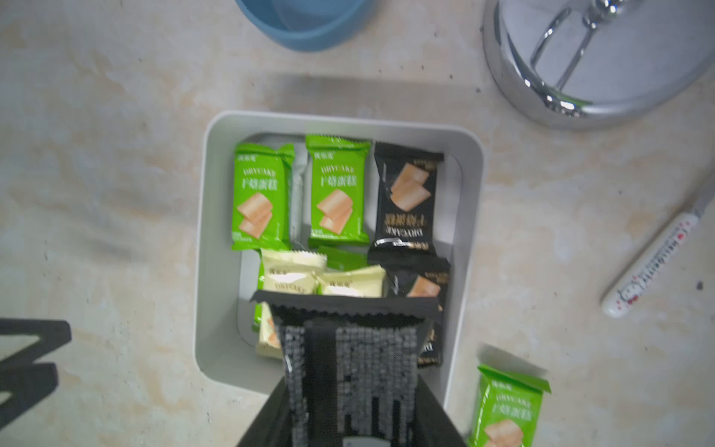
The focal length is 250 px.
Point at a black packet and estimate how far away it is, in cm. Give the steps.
Pixel: (406, 165)
Edges: (378, 196), (434, 199)
Size in the image = √((434 − 378)² + (199 − 196)²) = 56 px
True size ≈ 4.2 cm
Depth = focal length × true size ÷ size in the image = 250 × 4.2 ÷ 56 = 18.8 cm
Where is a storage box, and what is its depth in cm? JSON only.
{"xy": [229, 362], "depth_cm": 20.8}
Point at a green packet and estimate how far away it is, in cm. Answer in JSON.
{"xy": [510, 392], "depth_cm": 19.3}
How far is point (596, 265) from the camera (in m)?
0.191
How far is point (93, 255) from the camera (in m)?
0.265
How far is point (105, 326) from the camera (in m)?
0.268
